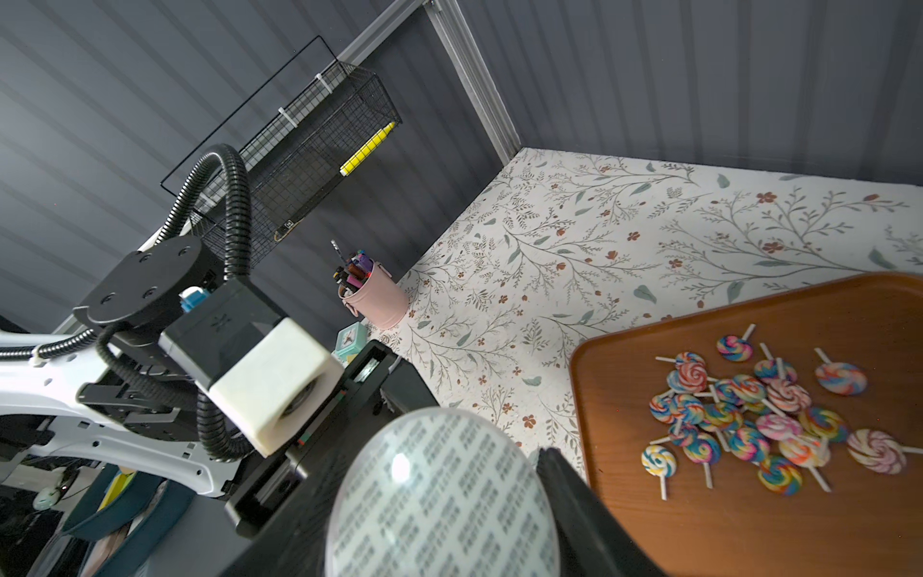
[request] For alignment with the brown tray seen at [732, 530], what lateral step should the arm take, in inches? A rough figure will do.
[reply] right by 9 inches
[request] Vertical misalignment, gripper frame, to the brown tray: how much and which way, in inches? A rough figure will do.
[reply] down by 8 inches
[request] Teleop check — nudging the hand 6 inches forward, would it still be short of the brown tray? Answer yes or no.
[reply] no
